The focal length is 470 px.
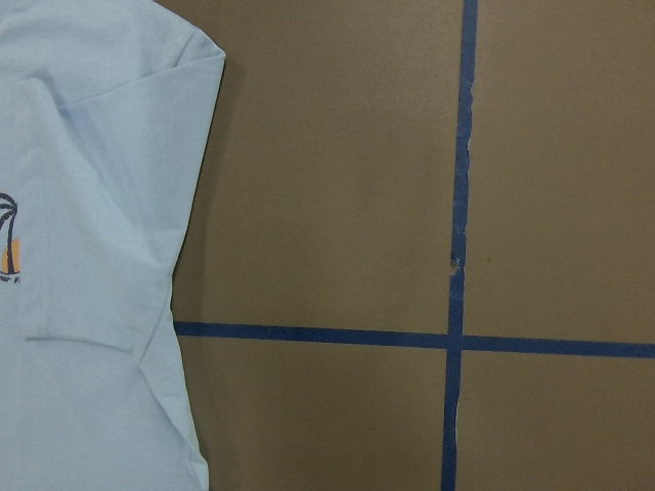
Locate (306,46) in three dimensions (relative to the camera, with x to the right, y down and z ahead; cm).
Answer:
(-1.6, -13.9, 33.3)

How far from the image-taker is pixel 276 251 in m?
0.331

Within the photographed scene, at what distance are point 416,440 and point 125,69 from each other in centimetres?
33.1

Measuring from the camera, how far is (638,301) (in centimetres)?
32.0

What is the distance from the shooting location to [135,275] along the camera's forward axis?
13.00 inches

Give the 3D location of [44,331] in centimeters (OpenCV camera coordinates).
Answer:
(-20.0, 6.2, 33.3)

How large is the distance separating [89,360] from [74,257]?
0.073 m

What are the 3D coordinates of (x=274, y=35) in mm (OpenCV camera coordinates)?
(-38, -148, 335)

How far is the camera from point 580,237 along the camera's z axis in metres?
0.322

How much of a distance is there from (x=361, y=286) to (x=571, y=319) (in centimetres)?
14.4

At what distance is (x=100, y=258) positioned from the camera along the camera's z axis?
33.3 centimetres

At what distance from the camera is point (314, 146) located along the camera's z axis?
13.05 inches

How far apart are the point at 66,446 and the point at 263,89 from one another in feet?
0.940

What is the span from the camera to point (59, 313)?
333mm

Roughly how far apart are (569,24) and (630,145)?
9.4 centimetres

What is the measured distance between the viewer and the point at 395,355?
1.069 ft

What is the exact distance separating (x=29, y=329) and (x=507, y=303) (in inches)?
13.16

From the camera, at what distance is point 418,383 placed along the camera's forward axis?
325 mm
